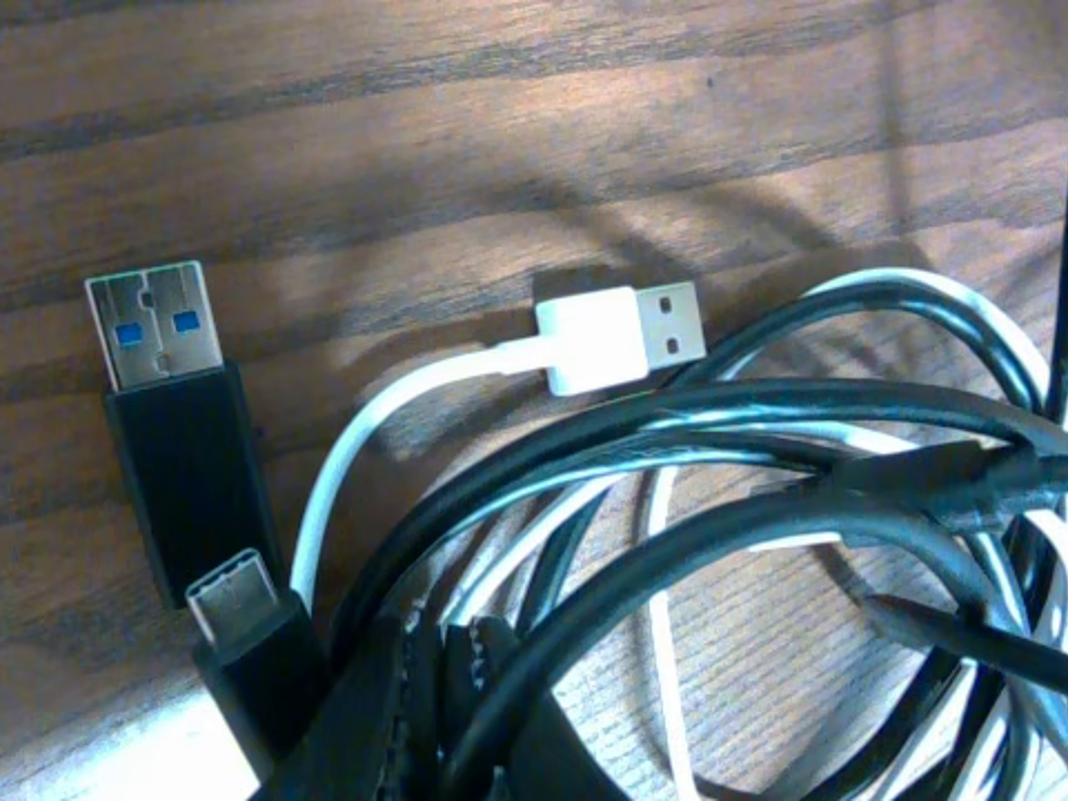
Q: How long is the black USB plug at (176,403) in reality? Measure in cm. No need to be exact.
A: Approximately 3 cm
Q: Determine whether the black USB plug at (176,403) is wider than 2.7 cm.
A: No
